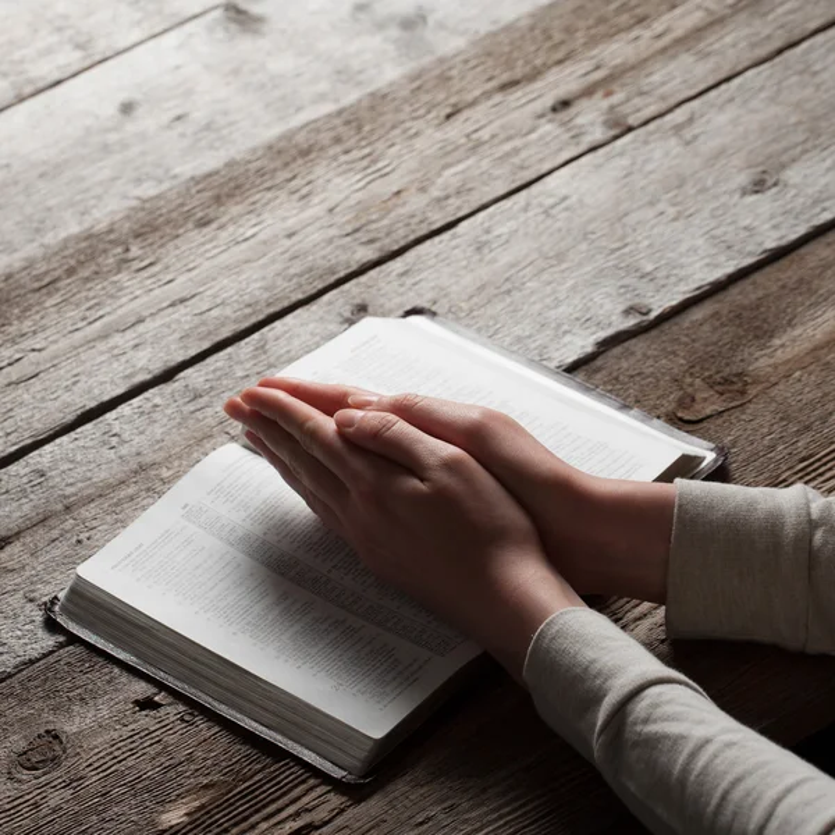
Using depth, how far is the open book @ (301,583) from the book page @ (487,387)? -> 138 millimetres.
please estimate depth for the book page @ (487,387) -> 956 millimetres.
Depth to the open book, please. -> 891 millimetres.
